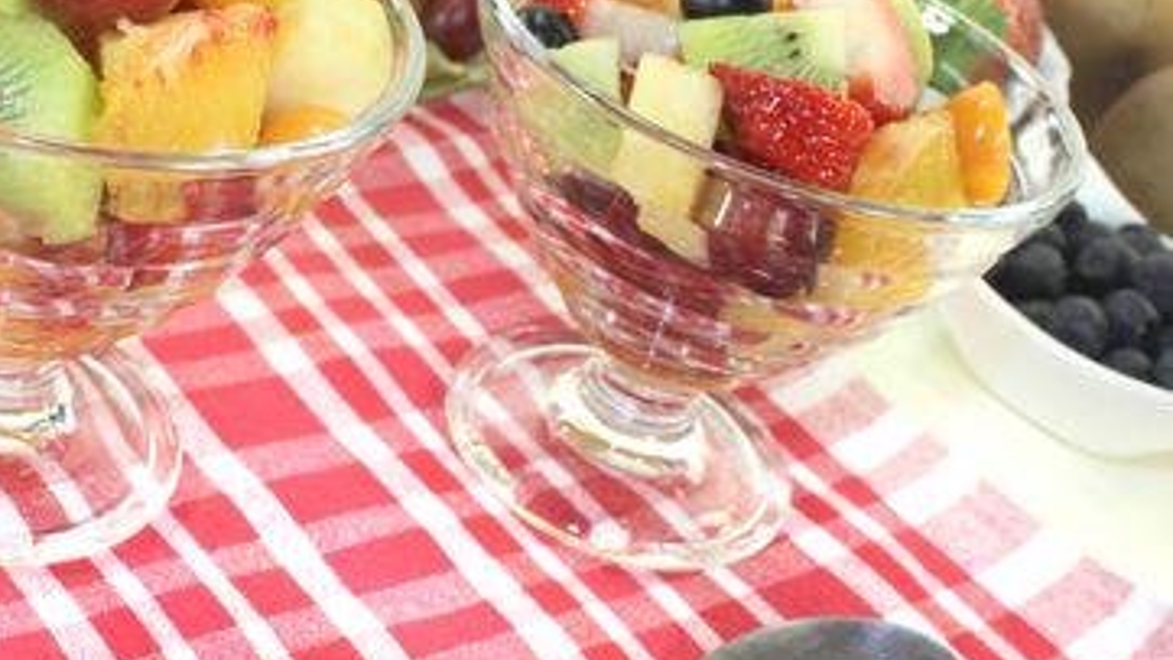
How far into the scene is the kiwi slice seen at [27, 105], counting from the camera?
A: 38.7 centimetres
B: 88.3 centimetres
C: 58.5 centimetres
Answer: A
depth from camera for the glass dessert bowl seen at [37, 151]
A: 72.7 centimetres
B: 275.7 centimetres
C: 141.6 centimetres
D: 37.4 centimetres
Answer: D
